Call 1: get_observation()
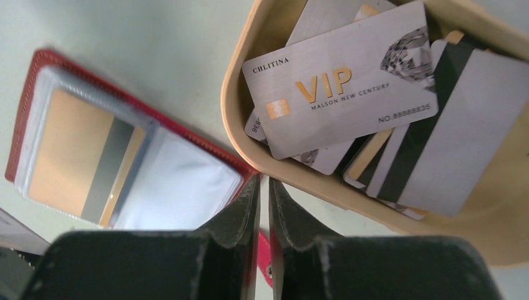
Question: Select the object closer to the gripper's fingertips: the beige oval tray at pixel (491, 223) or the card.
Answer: The card

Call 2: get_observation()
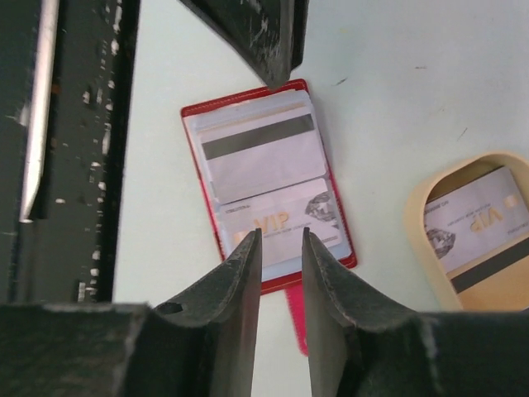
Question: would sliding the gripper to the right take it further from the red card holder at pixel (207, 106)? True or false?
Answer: True

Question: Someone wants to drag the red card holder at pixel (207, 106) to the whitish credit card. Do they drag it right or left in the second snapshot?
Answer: Right

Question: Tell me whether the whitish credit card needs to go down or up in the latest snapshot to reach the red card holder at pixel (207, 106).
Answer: Up

